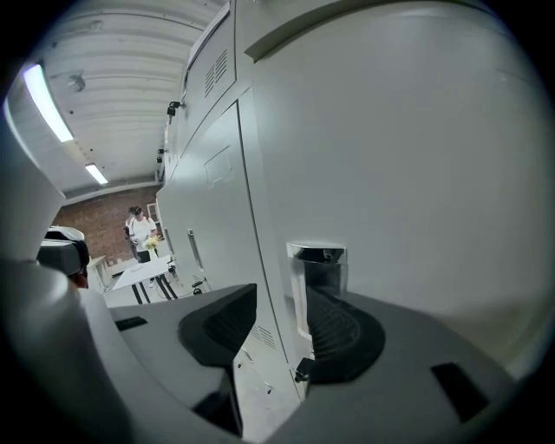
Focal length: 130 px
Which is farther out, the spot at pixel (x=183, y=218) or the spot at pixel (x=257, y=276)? the spot at pixel (x=183, y=218)
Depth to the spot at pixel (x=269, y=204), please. about 10.7cm
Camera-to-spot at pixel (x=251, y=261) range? about 14.8cm
